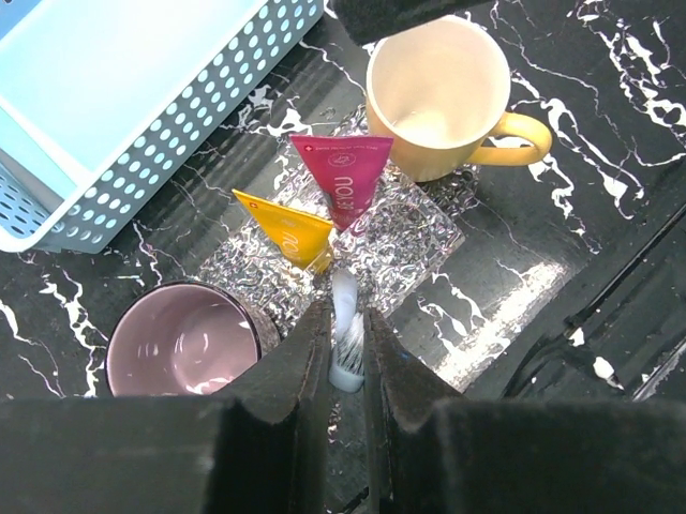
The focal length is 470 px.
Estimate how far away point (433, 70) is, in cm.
29.7
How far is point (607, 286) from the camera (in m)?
0.350
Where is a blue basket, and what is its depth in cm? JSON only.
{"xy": [123, 74], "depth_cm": 37.4}
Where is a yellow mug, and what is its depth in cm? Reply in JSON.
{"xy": [440, 72], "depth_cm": 29.6}
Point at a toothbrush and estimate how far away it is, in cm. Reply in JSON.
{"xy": [42, 193], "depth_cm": 35.8}
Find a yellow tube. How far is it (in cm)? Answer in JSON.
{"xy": [294, 229], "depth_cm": 22.9}
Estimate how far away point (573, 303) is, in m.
0.348
